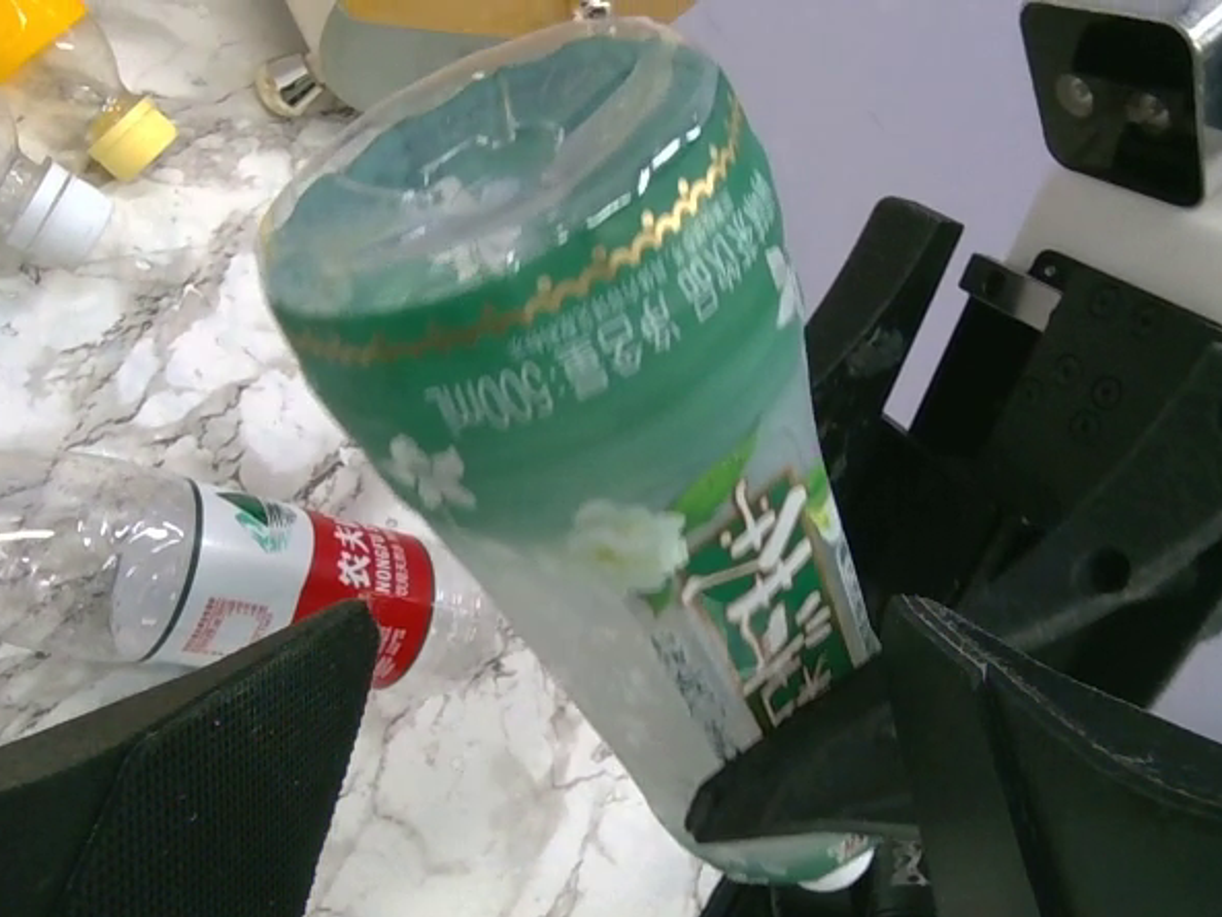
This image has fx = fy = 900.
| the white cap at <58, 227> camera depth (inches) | 11 |
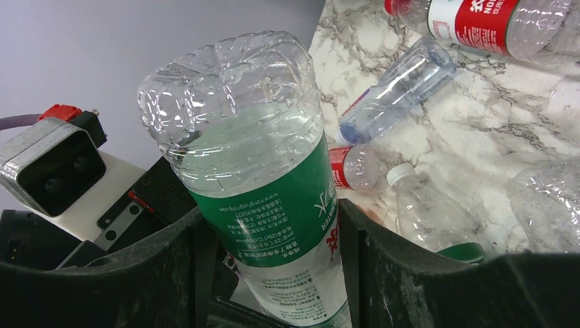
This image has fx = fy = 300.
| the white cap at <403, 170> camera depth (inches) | 13 |
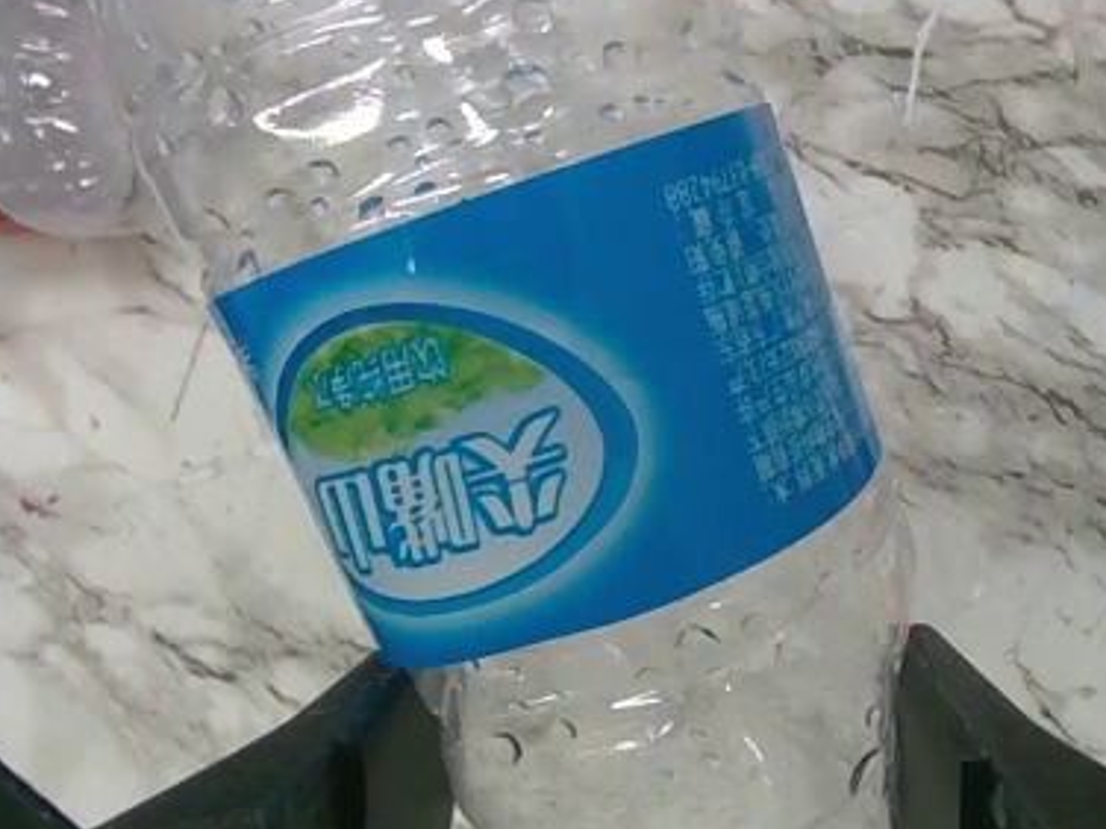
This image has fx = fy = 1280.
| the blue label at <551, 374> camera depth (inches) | 4 |
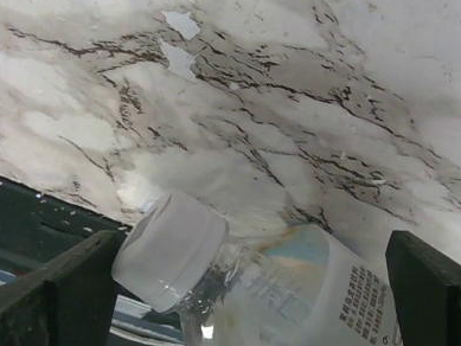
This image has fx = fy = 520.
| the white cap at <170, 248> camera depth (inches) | 5 |
